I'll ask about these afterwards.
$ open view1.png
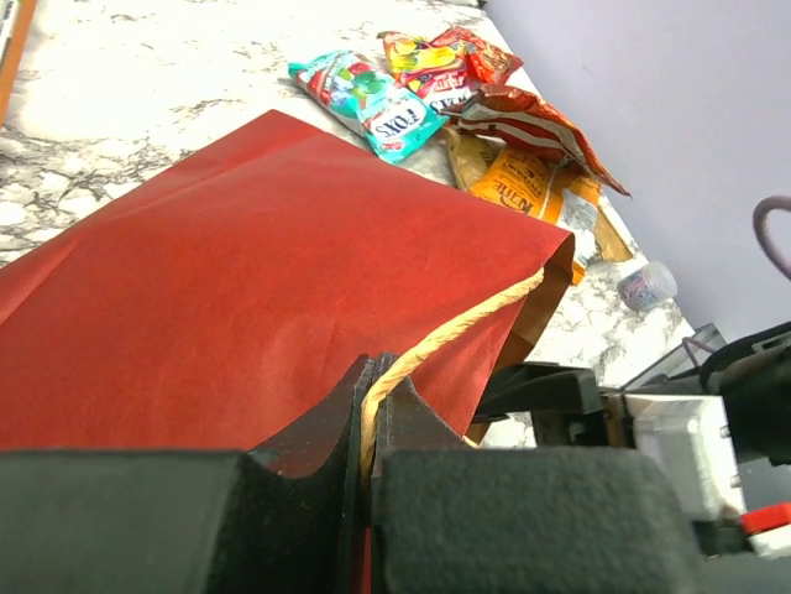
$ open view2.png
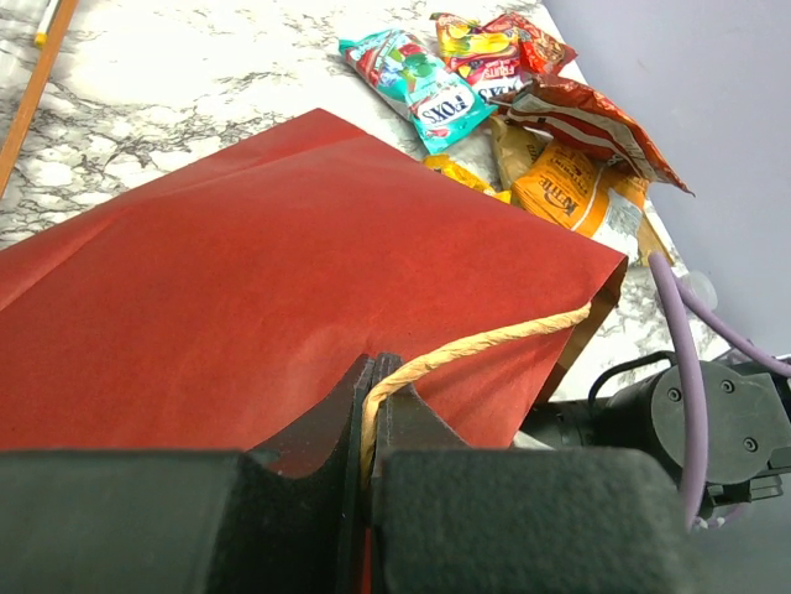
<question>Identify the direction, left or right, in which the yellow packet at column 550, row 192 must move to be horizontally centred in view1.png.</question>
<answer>left</answer>
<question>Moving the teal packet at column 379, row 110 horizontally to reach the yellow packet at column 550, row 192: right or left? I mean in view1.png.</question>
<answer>right</answer>
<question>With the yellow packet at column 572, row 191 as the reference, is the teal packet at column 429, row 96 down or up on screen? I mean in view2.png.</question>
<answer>up</answer>
